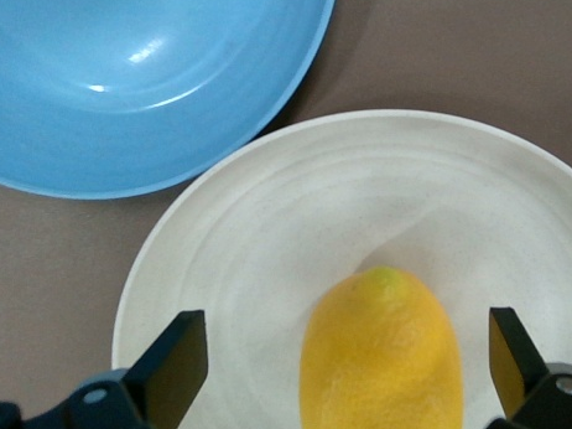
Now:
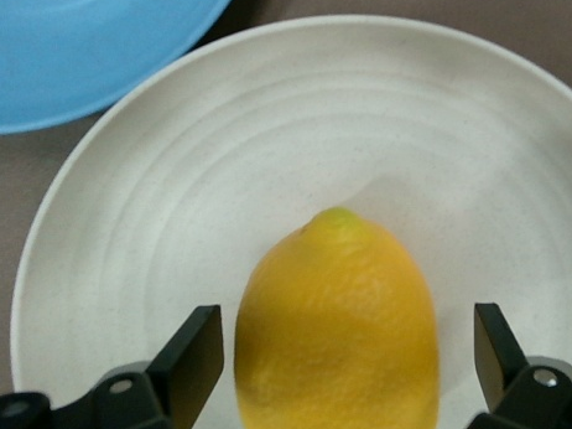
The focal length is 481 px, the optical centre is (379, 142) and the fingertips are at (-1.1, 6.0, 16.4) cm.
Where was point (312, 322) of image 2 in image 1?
[365, 364]
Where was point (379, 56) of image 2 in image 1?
[414, 134]
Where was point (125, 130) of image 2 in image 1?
[202, 195]
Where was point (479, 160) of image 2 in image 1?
[497, 215]
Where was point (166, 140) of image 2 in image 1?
[233, 198]
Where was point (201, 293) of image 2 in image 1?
[259, 321]
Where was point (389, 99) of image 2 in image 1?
[421, 166]
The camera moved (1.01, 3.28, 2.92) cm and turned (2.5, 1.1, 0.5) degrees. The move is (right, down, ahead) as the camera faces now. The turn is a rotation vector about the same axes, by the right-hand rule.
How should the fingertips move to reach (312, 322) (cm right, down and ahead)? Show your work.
In image 1: (365, 364)
Lens distortion: small
With the camera's turn undone = (365, 364) rotated by (-2.5, -1.1, -0.5) degrees = (357, 390)
Parallax in y = 390 − 322 = 68 px
Pixels from centre = 390 − 142 = 248 px
Depth = (focal length × move down − pixels from centre × move ahead) ÷ parallax = (481 × 3.28 − 248 × 2.92) ÷ 68 = (1577.68 − 724.16) ÷ 68 = 853.52 ÷ 68 = 12.6 cm
Right of the camera = (x − centre x) × depth ÷ focal length = (312 − 379) × 12.6 ÷ 481 = -1.8 cm
Down from the camera = (y − centre y) × depth ÷ focal length = (322 − 142) × 12.6 ÷ 481 = 4.7 cm
Offset = (right, down, depth) − fingertips = (-1.8, 4.7, 12.6) − (-1.1, 6.0, 16.4) = (-0.7, -1.3, -3.8) cm
Between the fingers? maybe
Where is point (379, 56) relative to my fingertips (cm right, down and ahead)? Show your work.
In image 1: (414, 134)
Lens distortion: small
With the camera's turn undone = (414, 134) rotated by (-2.5, -1.1, -0.5) degrees = (405, 155)
Parallax in y = 155 − 56 = 99 px
Pixels from centre = 155 − 142 = 13 px
Depth = (focal length × move down − pixels from centre × move ahead) ÷ parallax = (481 × 3.28 − 13 × 2.92) ÷ 99 = (1577.68 − 37.96) ÷ 99 = 1539.72 ÷ 99 = 15.6 cm
Right of the camera = (x − centre x) × depth ÷ focal length = (379 − 379) × 15.6 ÷ 481 = 0.0 cm
Down from the camera = (y − centre y) × depth ÷ focal length = (56 − 142) × 15.6 ÷ 481 = -2.8 cm
Offset = (right, down, depth) − fingertips = (0.0, -2.8, 15.6) − (-1.1, 6.0, 16.4) = (1.1, -8.8, -0.8) cm
Between the fingers? no
